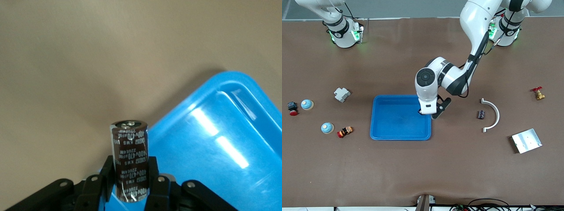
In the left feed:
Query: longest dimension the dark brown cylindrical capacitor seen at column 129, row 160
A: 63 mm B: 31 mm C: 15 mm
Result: A
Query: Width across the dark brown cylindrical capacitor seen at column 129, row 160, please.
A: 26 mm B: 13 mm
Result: A
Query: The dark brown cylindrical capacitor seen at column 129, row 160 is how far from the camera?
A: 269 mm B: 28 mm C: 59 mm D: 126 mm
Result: D
